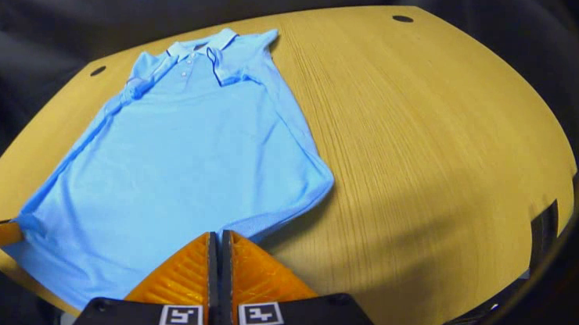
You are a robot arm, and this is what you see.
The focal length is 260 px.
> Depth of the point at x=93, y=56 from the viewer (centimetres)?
Somewhere near 55.2 centimetres.
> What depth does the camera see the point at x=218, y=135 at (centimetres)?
About 28.9 centimetres.
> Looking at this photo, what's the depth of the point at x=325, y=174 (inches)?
That's 9.1 inches.
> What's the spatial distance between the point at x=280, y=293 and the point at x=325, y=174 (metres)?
Looks like 0.150 metres.
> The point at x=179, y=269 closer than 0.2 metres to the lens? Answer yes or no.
yes
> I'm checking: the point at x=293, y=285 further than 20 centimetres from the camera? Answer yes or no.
no
